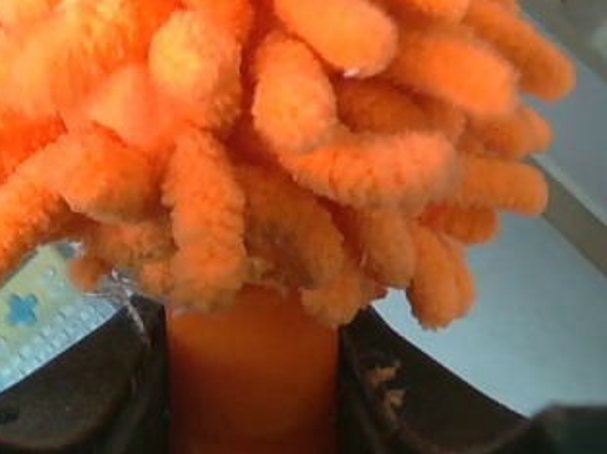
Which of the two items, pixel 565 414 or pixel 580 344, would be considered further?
pixel 580 344

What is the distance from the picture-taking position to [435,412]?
84mm

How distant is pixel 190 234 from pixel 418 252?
0.120 ft

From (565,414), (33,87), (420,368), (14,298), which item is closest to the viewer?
(565,414)

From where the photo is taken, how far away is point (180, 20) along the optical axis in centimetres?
7.7

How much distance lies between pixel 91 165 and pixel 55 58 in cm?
1.1

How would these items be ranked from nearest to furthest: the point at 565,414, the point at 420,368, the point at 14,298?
the point at 565,414 < the point at 420,368 < the point at 14,298

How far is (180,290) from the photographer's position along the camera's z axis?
8.3 cm

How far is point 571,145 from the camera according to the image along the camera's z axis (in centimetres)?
33.1

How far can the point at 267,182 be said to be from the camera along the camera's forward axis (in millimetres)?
88

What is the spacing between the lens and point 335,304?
10.0 cm

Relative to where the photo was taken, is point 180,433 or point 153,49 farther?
point 180,433

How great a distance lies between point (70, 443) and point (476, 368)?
0.408 meters

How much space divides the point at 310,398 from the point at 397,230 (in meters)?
0.026

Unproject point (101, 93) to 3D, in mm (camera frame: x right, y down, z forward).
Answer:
(-22, -14, 80)

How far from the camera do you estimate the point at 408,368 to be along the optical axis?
0.099 metres

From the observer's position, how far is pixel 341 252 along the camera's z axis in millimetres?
95

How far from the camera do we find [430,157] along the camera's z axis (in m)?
0.085

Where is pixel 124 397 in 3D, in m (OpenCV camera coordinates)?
(-0.020, 0.019, 0.086)

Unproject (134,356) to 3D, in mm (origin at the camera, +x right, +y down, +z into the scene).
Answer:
(-22, 17, 99)

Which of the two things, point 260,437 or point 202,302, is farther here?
point 260,437

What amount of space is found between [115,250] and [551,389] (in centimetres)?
40.5
